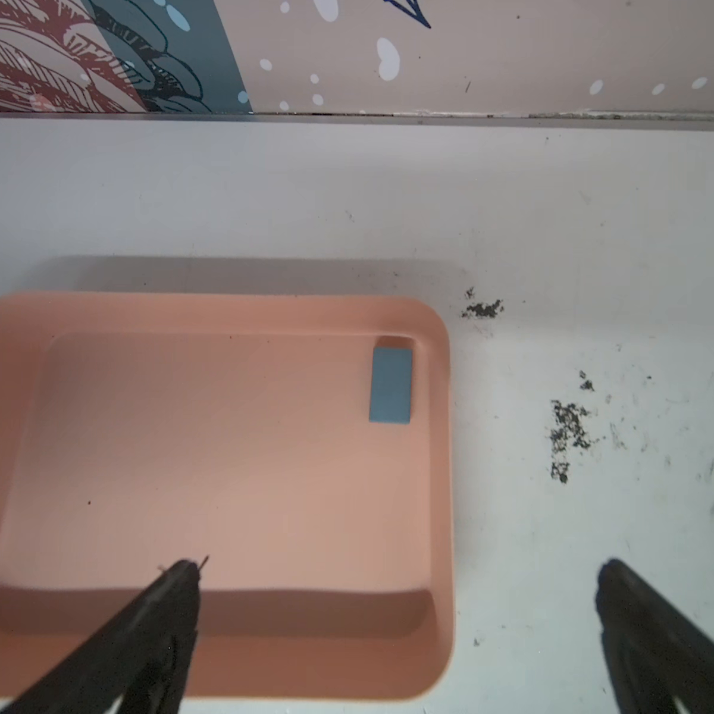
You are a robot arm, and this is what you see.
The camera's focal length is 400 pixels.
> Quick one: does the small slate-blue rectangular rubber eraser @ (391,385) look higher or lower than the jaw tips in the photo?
higher
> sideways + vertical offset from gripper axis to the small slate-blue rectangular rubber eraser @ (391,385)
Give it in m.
left 0.006 and down 0.039
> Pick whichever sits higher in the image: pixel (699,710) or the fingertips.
the fingertips
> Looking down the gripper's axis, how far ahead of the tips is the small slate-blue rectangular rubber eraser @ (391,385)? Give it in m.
0.150
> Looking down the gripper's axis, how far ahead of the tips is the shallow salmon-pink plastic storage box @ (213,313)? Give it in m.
0.166
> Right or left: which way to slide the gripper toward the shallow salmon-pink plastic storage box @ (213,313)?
left
